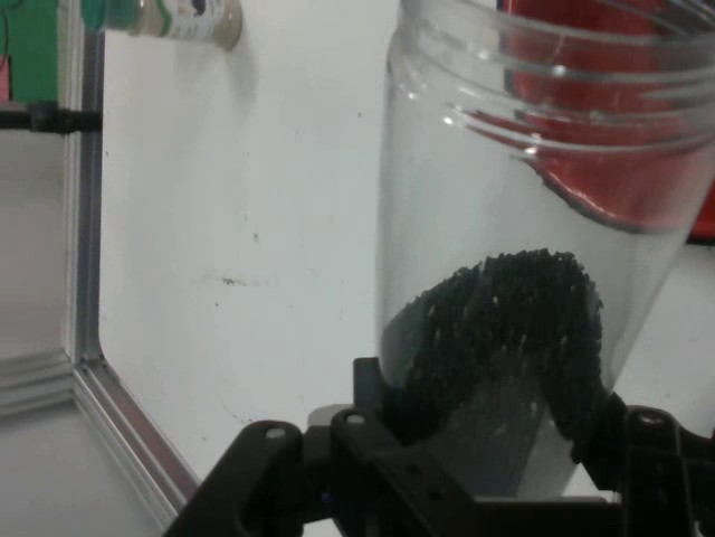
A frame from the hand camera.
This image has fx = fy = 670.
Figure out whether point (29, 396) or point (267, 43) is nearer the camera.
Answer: point (267, 43)
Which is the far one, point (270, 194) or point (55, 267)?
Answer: point (55, 267)
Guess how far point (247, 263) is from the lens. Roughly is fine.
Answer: 52 centimetres
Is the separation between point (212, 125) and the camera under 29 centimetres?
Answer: no
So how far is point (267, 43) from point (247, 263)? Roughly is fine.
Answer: 16 centimetres
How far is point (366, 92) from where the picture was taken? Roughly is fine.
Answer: 40 centimetres
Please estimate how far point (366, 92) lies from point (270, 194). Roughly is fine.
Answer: 12 centimetres
